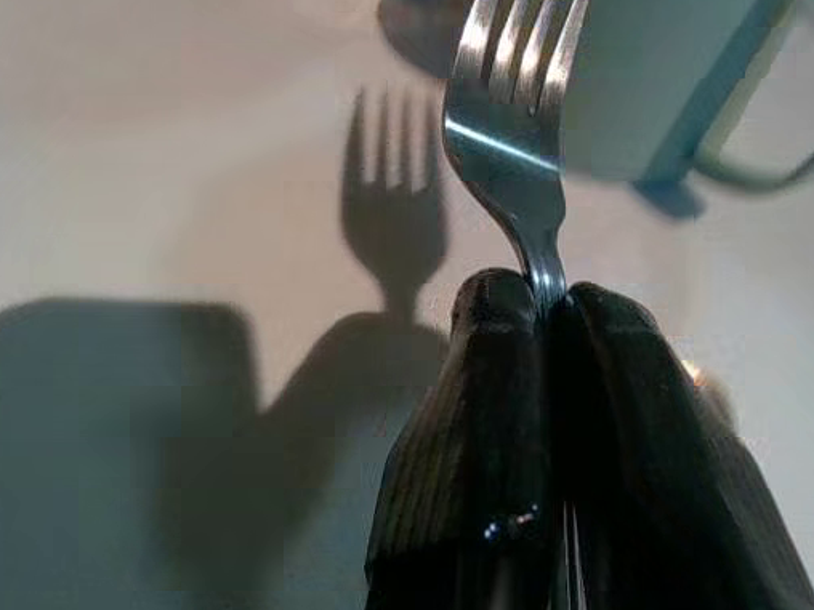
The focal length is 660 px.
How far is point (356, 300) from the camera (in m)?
0.17
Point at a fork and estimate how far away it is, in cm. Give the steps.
Location: (515, 50)
Endpoints: (446, 96), (559, 108)
Size in pixels = √((559 − 446)² + (108 − 96)²) = 114 px
Actual size ≈ 2.1 cm
Distance = focal length × actual size ÷ size in pixels = 660 × 2.1 ÷ 114 = 12.2 cm
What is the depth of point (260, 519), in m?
0.14
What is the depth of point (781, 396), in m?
0.17
